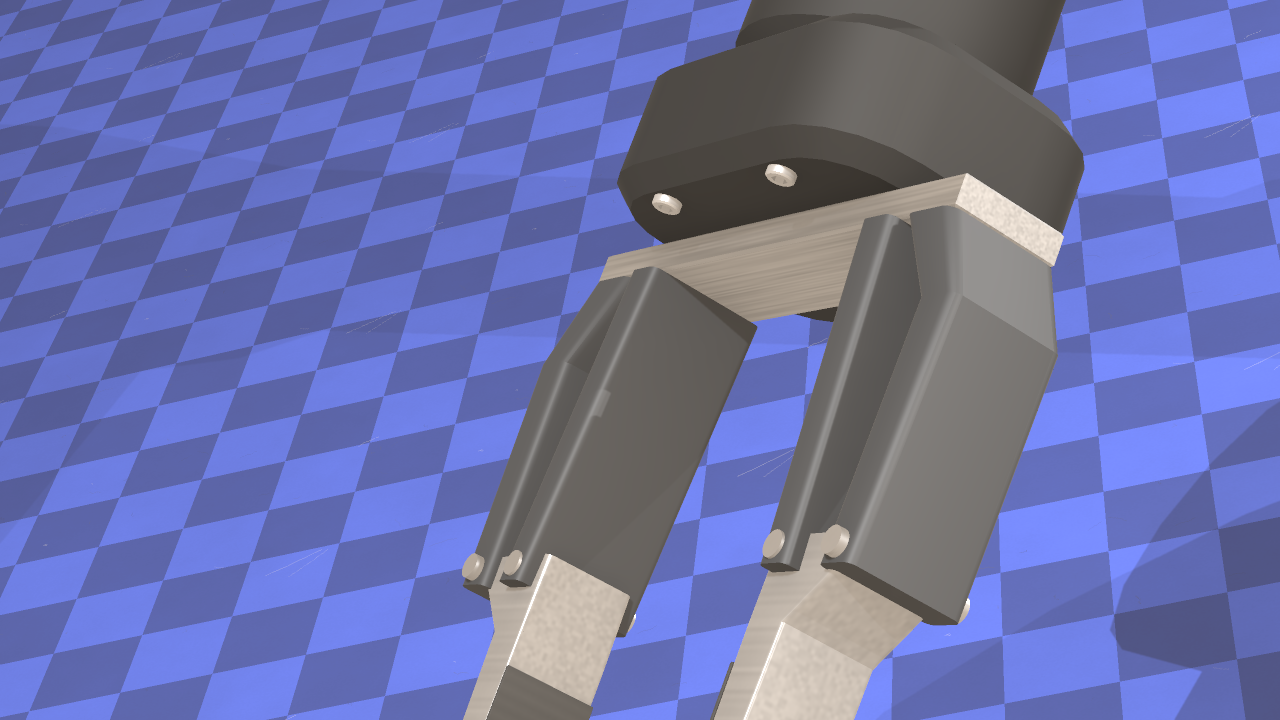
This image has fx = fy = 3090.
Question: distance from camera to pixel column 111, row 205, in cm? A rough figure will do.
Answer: ~143 centimetres

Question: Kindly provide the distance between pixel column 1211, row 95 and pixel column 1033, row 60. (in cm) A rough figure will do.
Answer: ~70 centimetres

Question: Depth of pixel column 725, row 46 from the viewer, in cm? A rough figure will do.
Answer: ~138 centimetres

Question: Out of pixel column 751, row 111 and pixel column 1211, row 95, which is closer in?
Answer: Pixel column 751, row 111

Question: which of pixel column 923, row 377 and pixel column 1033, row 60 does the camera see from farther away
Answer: Pixel column 1033, row 60

